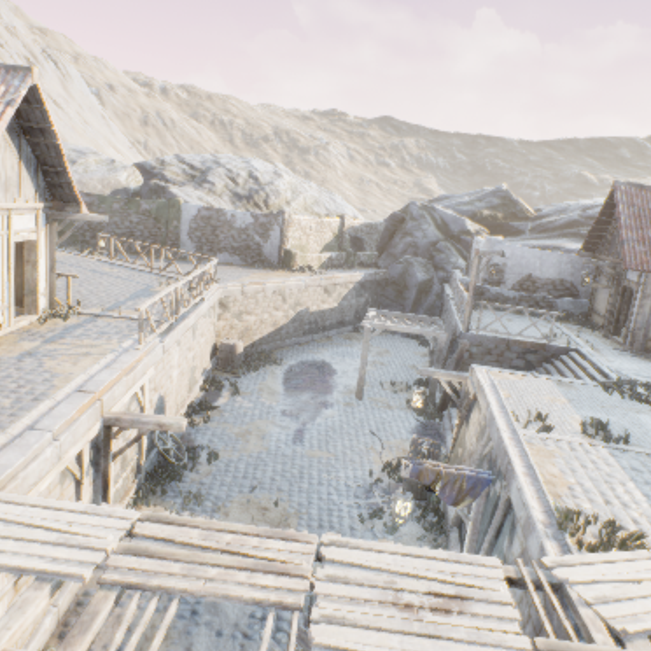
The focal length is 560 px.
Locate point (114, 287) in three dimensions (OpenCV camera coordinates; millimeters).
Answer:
(-7788, -1387, 20997)

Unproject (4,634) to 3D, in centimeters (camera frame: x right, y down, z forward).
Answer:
(-268, 259, 476)

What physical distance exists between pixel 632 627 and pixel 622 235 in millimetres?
17531

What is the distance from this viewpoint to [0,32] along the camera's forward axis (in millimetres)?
78169

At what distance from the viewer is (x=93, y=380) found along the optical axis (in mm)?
10982

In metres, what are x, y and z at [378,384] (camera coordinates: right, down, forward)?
(2.32, 2.51, 23.84)

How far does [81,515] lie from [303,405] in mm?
14184

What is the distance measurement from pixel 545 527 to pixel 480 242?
23.1 m

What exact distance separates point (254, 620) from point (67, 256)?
22399 millimetres

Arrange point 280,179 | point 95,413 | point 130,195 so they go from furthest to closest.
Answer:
point 280,179
point 130,195
point 95,413

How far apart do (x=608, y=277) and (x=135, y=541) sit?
2064cm

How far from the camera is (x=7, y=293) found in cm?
1383

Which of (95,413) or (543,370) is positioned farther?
(543,370)

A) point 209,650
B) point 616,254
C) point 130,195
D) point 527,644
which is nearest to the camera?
point 527,644

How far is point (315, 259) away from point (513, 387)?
67.2 ft

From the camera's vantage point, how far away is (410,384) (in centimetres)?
2430

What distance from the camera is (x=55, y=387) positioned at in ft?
35.4

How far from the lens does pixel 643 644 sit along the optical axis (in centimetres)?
543

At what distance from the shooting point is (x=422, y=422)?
19850 millimetres

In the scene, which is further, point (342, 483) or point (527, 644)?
point (342, 483)

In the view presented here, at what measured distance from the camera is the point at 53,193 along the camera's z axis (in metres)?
15.1

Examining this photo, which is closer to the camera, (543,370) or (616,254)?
(543,370)

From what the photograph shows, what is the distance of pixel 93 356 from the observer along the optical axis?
12894 mm
